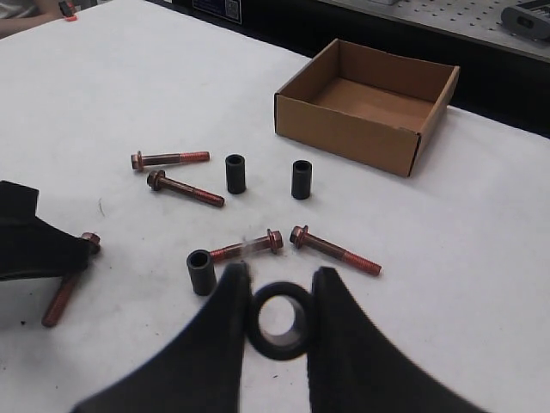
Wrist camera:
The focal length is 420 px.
Estimate the camera's range to pixel (107, 58).
Options: 277 mm | 561 mm
Answer: 561 mm
pixel (98, 38) or pixel (172, 247) nearer to camera
Options: pixel (98, 38) | pixel (172, 247)
Answer: pixel (172, 247)
From the camera, how far is pixel (368, 200)?
Options: 246 mm | 370 mm | 164 mm
Answer: 370 mm
